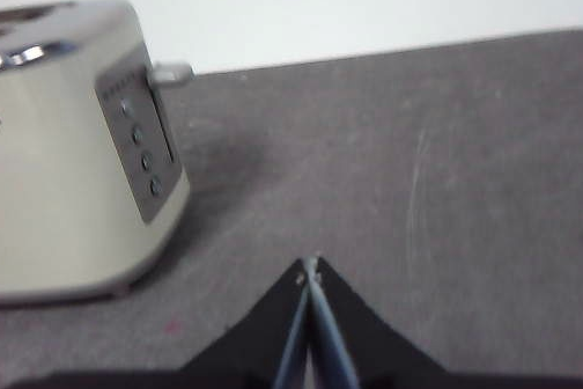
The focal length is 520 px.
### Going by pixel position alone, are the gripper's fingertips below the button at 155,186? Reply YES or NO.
YES

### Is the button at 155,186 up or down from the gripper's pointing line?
Down

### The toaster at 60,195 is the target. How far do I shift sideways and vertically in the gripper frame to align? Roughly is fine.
Left 15cm; down 6cm

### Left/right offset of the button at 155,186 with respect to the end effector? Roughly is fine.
Left 11cm

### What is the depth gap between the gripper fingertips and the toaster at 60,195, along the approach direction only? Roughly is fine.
18cm

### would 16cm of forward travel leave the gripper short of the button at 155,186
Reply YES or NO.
YES

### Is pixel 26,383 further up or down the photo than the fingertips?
Down

